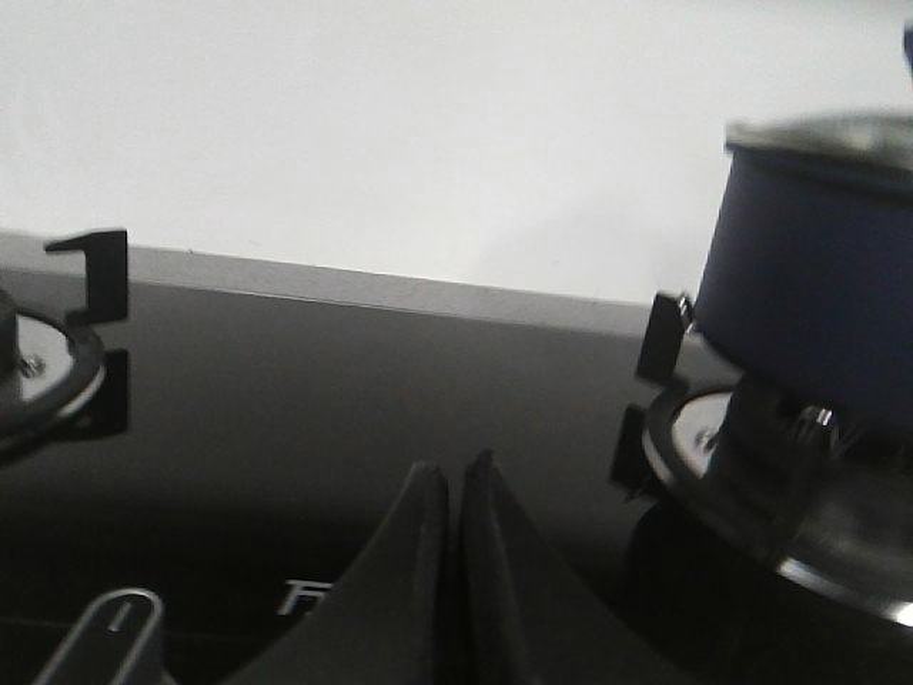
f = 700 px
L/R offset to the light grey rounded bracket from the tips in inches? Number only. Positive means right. -2.8
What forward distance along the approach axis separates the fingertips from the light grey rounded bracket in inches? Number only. 0.7
